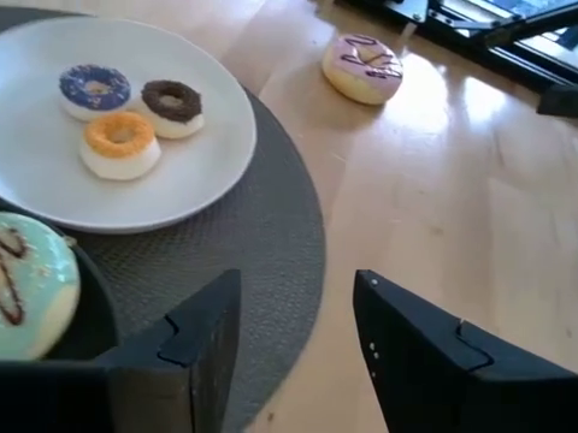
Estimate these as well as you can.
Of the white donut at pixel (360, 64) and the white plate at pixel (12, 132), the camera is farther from the white donut.
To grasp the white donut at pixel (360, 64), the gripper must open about 78 mm.
